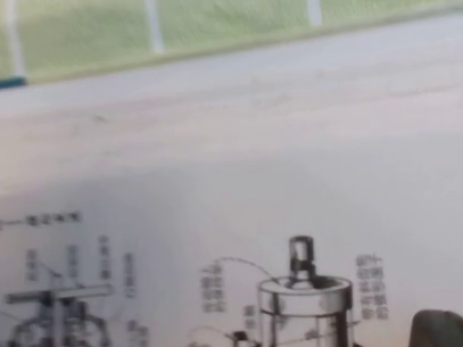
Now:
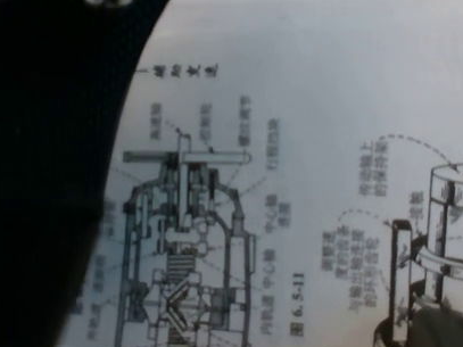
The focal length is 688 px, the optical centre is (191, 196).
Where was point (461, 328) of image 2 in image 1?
on the gripper
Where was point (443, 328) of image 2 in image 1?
on the gripper
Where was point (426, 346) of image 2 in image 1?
on the gripper
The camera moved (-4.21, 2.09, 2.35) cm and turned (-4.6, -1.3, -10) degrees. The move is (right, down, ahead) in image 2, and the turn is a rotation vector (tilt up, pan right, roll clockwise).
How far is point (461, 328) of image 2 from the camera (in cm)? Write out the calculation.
Match in image 1: it moves with the camera, so can't triangulate
Estimated depth: about 10.1 cm
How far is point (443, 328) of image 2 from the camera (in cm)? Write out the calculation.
Match in image 1: it moves with the camera, so can't triangulate
Estimated depth: about 10.1 cm
